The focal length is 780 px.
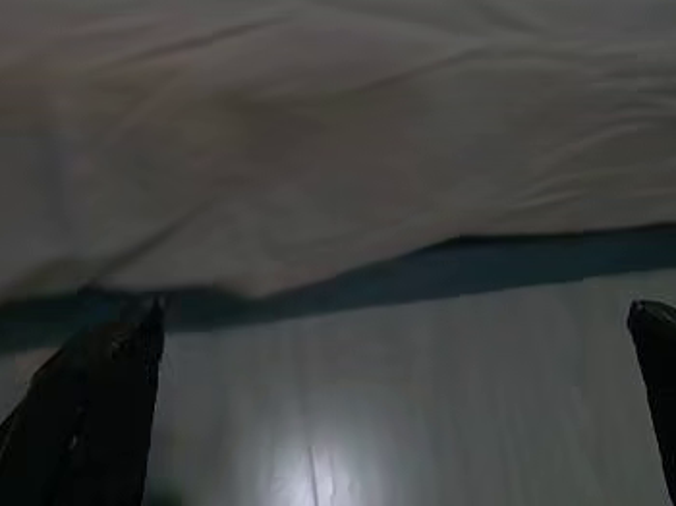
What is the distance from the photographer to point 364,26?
30.1 centimetres

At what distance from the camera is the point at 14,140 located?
0.304 m

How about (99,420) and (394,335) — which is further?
(394,335)

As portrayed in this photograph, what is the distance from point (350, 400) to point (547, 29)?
1.374 feet

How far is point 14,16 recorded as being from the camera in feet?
0.855

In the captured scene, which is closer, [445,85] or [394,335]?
[445,85]

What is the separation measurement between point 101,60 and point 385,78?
11.5 centimetres

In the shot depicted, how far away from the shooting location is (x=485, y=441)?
0.689 meters

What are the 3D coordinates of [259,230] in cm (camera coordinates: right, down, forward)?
(-4.1, -1.1, 41.0)

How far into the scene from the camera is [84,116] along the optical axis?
0.302 metres

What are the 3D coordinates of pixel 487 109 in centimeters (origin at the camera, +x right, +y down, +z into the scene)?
(6.9, -6.6, 36.1)

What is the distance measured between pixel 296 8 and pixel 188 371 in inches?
17.54

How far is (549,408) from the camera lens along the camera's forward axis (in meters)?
0.705

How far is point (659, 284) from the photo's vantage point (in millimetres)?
719

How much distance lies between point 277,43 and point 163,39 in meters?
0.043

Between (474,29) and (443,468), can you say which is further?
(443,468)

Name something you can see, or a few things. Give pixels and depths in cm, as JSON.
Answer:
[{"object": "pale floor", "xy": [356, 501], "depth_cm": 66.4}, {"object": "hanging sheet", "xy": [300, 136], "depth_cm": 34.5}]

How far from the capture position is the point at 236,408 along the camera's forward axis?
2.157 ft
